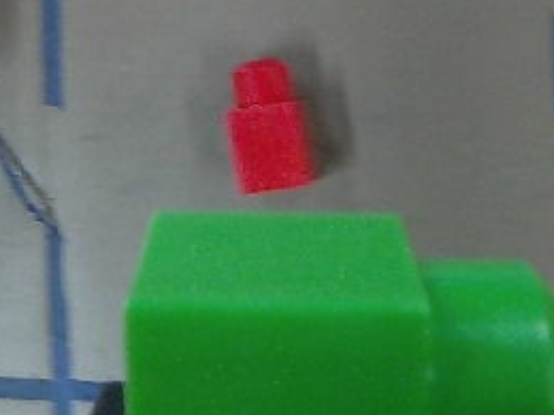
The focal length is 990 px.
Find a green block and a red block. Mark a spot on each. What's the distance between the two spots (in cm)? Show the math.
Green block: at (335, 394), depth ≈ 12.7 cm
Red block: at (269, 139), depth ≈ 42.2 cm
Gap in the image plane ≈ 1.5 cm
Depth gap = 42.2 − 12.7 = 29.5 cm
Straight-line distance = √(gap in the image plane² + depth gap²) = √(1.5² + 29.5²) = 29.5 cm
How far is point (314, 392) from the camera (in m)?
0.127
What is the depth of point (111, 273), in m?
0.468
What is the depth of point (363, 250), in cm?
14.1
